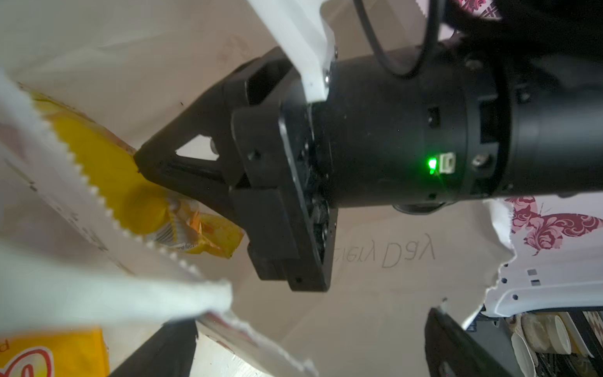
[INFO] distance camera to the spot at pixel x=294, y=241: 8.0 cm
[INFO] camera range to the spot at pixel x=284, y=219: 7.5 cm
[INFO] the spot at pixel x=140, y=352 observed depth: 7.9 cm
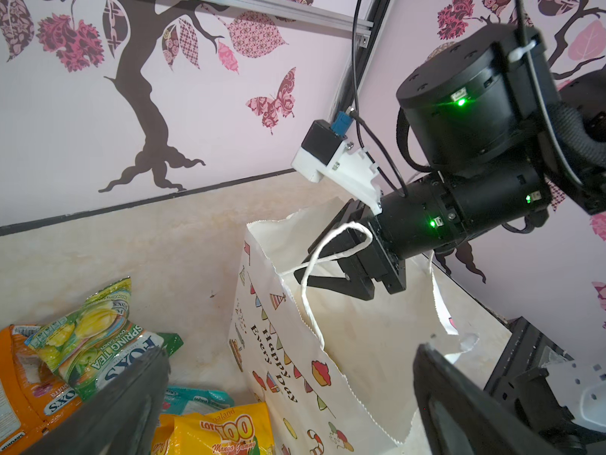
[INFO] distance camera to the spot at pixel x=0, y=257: 42.1 cm
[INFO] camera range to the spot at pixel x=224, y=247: 57.7 cm
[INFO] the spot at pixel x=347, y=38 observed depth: 74.7 cm
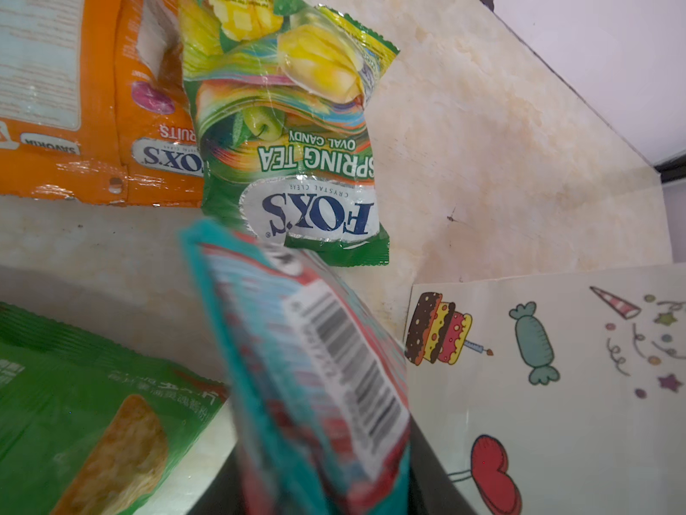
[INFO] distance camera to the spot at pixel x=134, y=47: 12.0 cm
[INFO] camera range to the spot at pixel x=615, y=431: 10.9 cm
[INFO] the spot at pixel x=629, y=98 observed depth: 51.9 cm
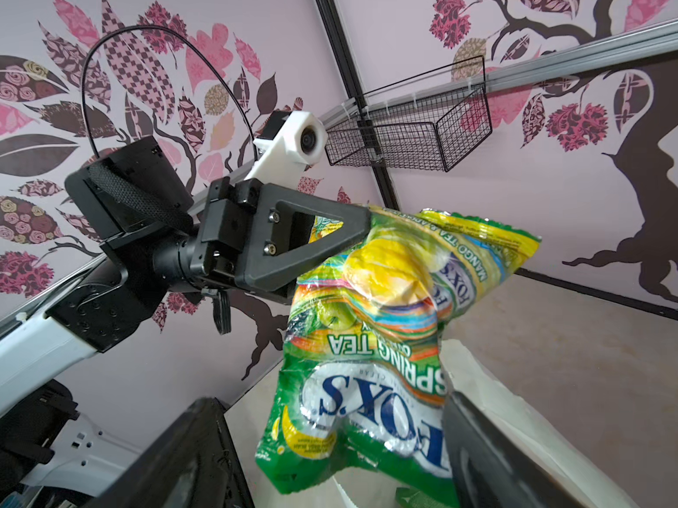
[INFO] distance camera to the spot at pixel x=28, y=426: 31.7 cm
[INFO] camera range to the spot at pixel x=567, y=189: 57.4 cm
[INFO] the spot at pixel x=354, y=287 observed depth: 14.9 cm
